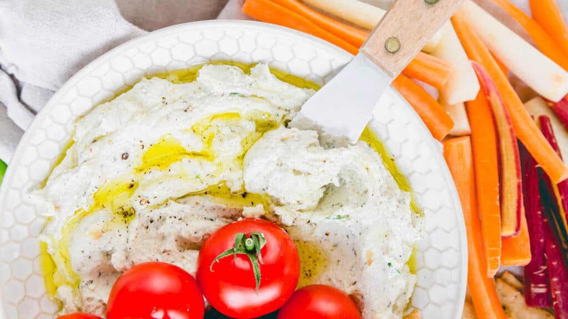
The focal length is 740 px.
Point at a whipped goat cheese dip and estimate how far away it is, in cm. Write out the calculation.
Position in the image: (217, 183)
Edges: (52, 174), (421, 217)
Span in the image = √((421 − 52)² + (217 − 174)²) = 371 px
Physical span ≈ 16.1 cm
Depth = focal length × physical span ÷ span in the image = 740 × 16.1 ÷ 371 = 32.1 cm
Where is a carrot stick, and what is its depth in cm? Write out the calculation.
Position in the image: (486, 179)
Edges: (479, 92), (493, 276)
Span in the image = √((493 − 479)² + (276 − 92)²) = 185 px
Physical span ≈ 8.9 cm
Depth = focal length × physical span ÷ span in the image = 740 × 8.9 ÷ 185 = 35.6 cm
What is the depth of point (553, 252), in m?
0.37
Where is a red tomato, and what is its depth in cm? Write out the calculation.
Position in the image: (240, 270)
Edges: (204, 292), (293, 244)
Span in the image = √((293 − 204)² + (292 − 244)²) = 101 px
Physical span ≈ 4.0 cm
Depth = focal length × physical span ÷ span in the image = 740 × 4.0 ÷ 101 = 29.3 cm
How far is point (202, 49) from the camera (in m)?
0.33
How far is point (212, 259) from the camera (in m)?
0.29
